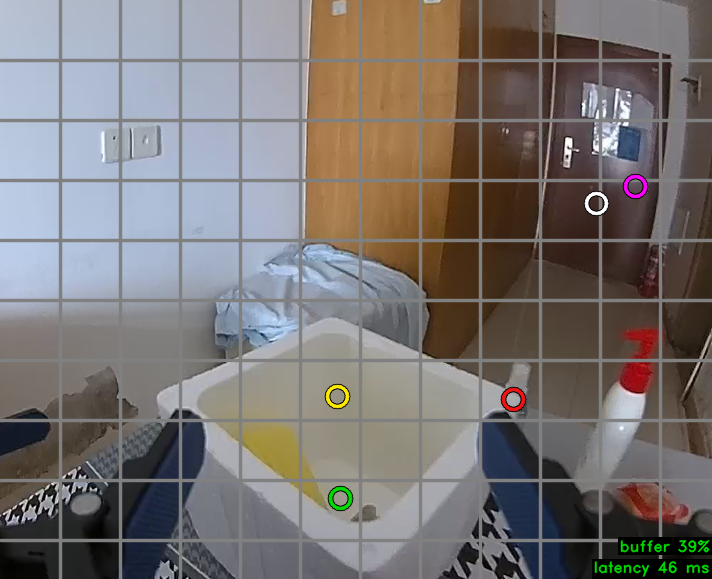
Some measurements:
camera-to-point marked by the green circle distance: 14.0 inches.
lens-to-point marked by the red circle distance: 10.7 inches.
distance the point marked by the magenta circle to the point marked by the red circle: 143.5 inches.
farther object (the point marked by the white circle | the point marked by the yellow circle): The point marked by the white circle.
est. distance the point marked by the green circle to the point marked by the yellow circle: 3.8 inches.
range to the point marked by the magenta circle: 117.4 inches.
